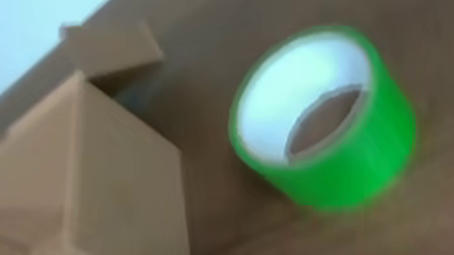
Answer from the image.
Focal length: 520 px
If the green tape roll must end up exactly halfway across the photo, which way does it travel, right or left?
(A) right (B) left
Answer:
(B)
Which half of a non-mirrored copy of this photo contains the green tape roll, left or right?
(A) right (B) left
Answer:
(A)
